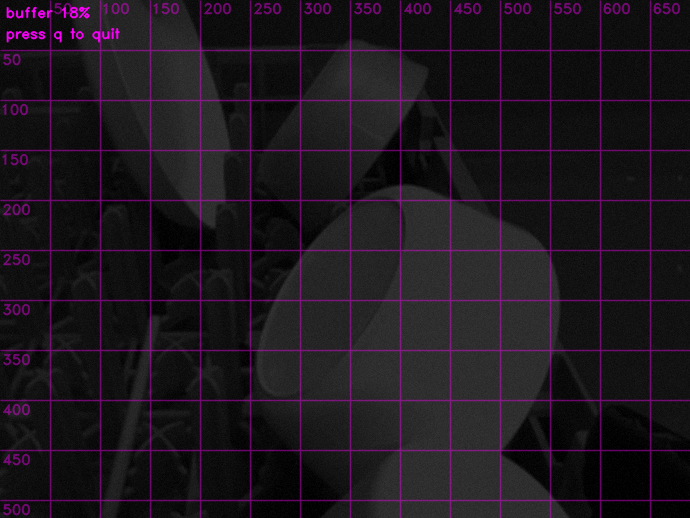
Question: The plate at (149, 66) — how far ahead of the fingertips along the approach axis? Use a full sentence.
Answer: The forward distance from the fingertips along the gripper's axis to the plate at (149, 66) is 32.7 cm.

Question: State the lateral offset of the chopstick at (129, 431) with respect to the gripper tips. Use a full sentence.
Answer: Compared with the fingertips, the chopstick at (129, 431) sits off to the side by 6.3 cm to the left.

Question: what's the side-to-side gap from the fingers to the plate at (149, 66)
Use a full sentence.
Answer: Measured sideways from the fingers, the position of the plate at (149, 66) is 8.2 cm to the left.

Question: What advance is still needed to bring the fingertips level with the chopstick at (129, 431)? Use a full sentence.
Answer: Projected onto the approach axis, the distance from the fingertips to the chopstick at (129, 431) comes to 12.9 cm.

